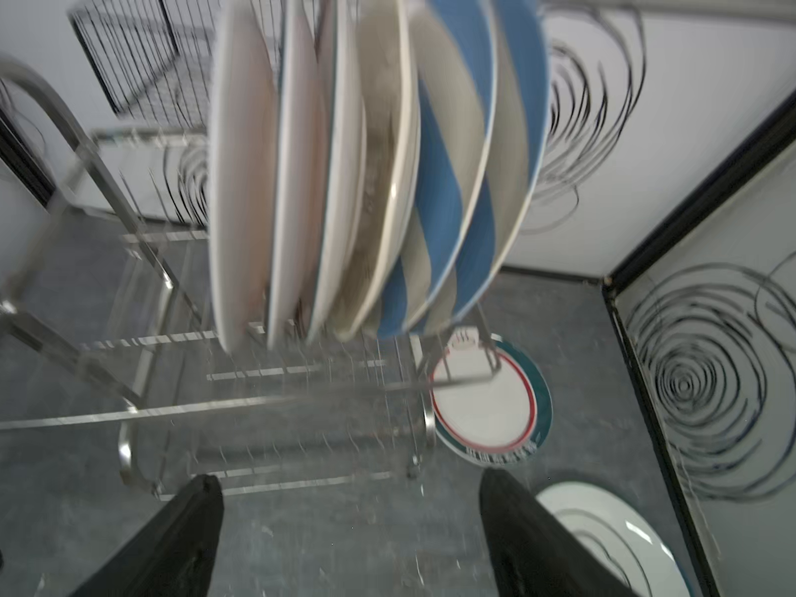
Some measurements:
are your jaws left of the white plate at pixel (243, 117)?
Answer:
Nope
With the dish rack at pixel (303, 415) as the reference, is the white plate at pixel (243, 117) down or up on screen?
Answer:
Up
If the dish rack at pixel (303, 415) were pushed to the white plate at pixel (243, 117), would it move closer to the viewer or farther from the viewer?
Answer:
Closer
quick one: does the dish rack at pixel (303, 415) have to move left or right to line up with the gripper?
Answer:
Right
